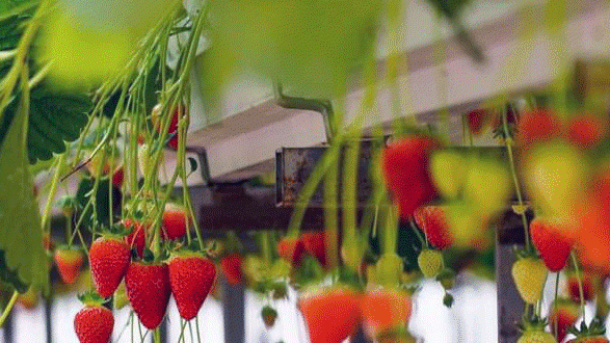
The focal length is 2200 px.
**Question:** Which lies at the greater depth: the serrated leaf at (18, 209) or the cluster of strawberries at (149, 307)? Answer in a sentence.
**Answer:** Between the cluster of strawberries at (149, 307) and the serrated leaf at (18, 209), the one that lies farther from the camera is the cluster of strawberries.

